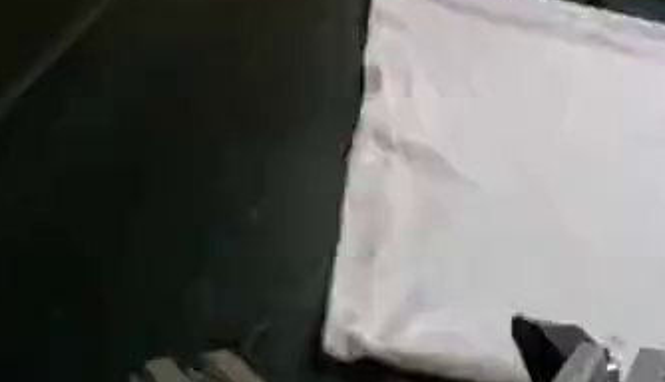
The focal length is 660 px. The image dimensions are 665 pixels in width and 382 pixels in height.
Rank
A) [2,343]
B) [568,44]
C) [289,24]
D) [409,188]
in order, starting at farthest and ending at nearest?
[568,44] → [289,24] → [409,188] → [2,343]

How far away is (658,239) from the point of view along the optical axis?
0.338 metres

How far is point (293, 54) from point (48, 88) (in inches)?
5.97

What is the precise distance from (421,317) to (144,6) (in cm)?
29.8

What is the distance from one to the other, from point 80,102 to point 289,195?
12.3cm

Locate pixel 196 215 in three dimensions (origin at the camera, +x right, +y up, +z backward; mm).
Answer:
(-59, -11, -292)

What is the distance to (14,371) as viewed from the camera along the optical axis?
218 millimetres

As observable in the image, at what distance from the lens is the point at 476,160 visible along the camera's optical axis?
0.372 metres

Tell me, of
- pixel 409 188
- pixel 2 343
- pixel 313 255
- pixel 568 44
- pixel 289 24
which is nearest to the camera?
pixel 2 343

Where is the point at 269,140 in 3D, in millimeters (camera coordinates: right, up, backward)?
(-33, 27, -349)

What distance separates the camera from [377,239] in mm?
303

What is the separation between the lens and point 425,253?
0.301 meters

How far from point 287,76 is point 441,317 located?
0.641 feet

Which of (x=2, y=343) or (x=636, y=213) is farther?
(x=636, y=213)

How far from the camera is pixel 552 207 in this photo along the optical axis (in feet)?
1.137

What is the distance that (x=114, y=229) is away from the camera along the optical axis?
27.6 cm

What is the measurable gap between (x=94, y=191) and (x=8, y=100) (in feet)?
0.278

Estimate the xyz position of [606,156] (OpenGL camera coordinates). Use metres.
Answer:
(0.171, 0.022, -0.401)

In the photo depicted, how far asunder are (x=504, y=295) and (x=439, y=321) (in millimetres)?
38

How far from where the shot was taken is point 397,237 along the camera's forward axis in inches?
12.04

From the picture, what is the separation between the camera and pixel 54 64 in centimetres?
36.9

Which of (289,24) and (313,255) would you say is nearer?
(313,255)

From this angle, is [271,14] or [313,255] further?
[271,14]
